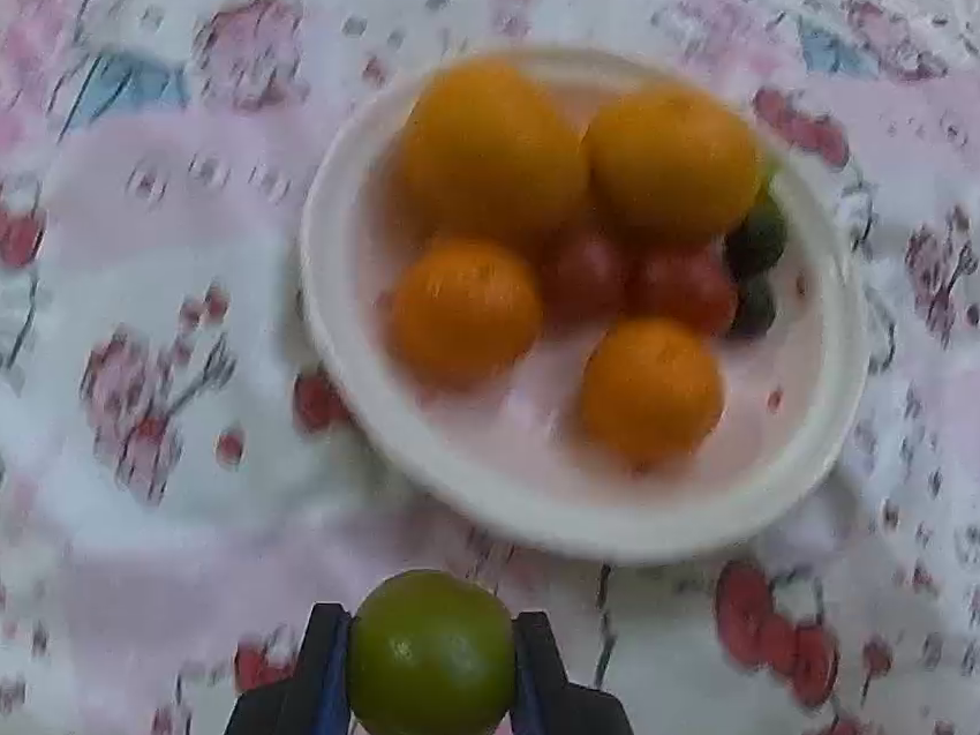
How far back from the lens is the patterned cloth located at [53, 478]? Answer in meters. Approximately 0.196 meters.
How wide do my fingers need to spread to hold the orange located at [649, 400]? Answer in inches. Approximately 1.7 inches.
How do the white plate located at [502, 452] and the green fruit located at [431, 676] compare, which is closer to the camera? The green fruit.
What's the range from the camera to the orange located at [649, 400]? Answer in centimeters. Approximately 20.0 centimeters.
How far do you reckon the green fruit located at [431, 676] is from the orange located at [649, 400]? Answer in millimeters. Approximately 125 millimeters.
